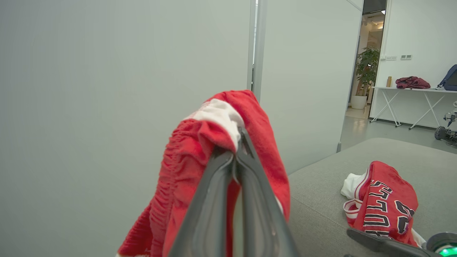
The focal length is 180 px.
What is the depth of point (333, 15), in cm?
103.1
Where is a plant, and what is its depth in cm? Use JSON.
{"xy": [368, 57], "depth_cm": 392.7}
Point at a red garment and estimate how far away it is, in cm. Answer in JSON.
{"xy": [199, 134], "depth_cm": 8.3}
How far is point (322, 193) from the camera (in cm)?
52.4
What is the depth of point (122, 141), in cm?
50.8
